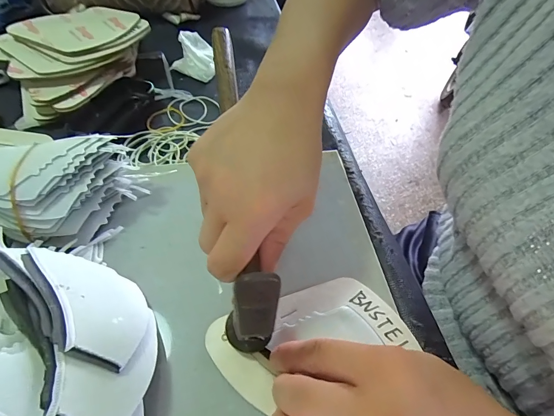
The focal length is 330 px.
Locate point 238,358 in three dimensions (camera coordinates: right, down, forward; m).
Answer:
(-0.025, 0.096, 0.212)

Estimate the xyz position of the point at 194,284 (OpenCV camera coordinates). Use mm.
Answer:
(-62, 58, 251)

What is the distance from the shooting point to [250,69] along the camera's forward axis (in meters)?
0.477

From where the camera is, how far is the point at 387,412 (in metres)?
0.144

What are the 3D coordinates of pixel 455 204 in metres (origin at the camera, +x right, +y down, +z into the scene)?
(0.116, -0.002, 0.216)

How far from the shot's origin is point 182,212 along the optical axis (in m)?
0.292

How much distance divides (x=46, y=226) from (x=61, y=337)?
98 millimetres

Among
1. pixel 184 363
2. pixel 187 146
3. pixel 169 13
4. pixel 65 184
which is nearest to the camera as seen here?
pixel 184 363

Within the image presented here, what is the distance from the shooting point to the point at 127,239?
10.70 inches

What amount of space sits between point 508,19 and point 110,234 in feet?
1.018

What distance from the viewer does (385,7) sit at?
283 millimetres

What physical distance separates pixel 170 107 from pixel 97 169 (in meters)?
0.185

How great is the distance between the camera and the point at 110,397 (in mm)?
172

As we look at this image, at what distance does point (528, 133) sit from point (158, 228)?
0.262 metres

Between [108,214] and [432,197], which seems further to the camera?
[432,197]

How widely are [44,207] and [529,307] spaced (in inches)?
11.97

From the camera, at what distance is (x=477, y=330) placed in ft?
0.824

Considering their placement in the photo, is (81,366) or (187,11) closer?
(81,366)

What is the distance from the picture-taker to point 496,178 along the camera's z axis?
7.30 inches

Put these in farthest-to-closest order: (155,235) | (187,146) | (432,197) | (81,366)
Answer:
1. (432,197)
2. (187,146)
3. (155,235)
4. (81,366)

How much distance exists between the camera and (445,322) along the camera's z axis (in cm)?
30.8

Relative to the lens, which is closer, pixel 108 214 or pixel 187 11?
pixel 108 214

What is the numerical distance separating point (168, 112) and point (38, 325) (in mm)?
287
